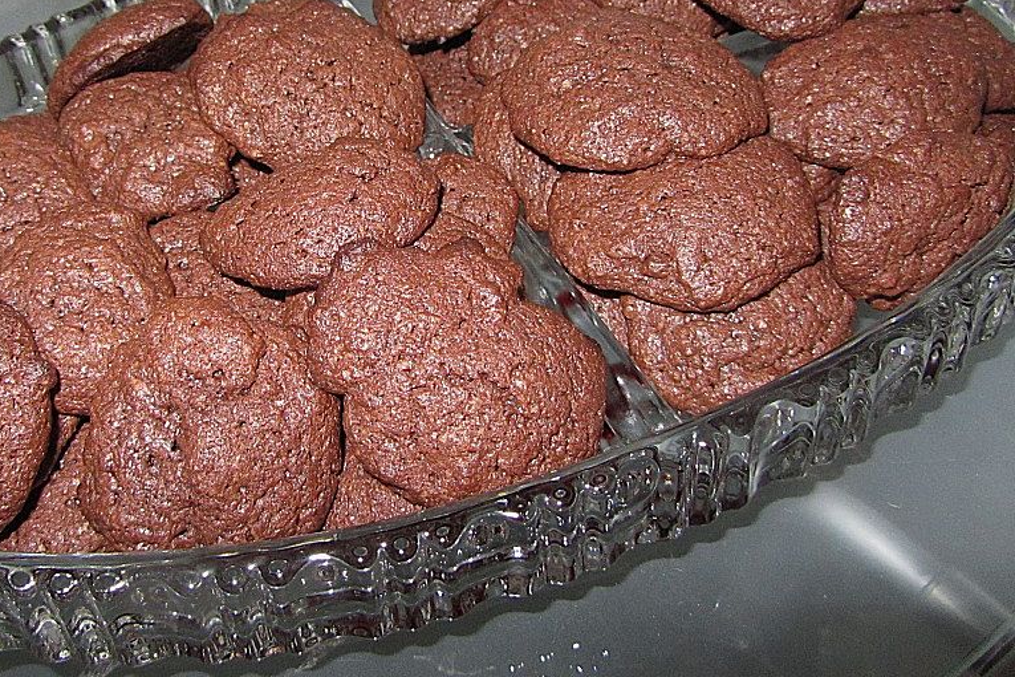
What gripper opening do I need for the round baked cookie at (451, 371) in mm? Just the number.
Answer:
68
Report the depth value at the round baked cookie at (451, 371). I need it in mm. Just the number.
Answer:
329
